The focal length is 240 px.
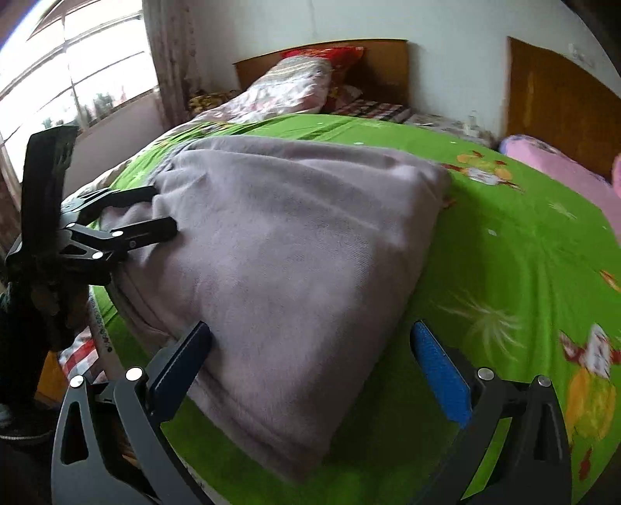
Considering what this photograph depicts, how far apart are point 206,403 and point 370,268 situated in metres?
0.107

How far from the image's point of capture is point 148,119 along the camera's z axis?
1.461 meters

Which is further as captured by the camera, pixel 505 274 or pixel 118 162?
pixel 118 162

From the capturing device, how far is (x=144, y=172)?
0.410 m

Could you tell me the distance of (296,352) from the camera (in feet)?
0.311

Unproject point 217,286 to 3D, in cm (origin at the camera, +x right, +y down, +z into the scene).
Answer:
(-4.8, 1.6, 11.8)

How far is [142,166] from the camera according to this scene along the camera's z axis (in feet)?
1.463

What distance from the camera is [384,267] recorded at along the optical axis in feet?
0.396

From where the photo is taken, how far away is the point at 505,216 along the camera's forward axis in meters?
0.199

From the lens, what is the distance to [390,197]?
15.6 centimetres

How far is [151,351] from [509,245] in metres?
0.304

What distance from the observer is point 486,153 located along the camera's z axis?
31.8cm

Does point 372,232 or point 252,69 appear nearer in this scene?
point 372,232

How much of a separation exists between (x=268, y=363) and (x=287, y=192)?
4.19 inches

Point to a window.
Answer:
(70, 78)

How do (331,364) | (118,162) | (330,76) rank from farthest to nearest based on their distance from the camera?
(118,162), (330,76), (331,364)

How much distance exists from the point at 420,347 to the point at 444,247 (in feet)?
0.384

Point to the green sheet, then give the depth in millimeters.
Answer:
[505,249], 168 millimeters

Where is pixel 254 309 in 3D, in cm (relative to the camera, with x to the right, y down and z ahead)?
(-2.7, 2.5, 10.9)
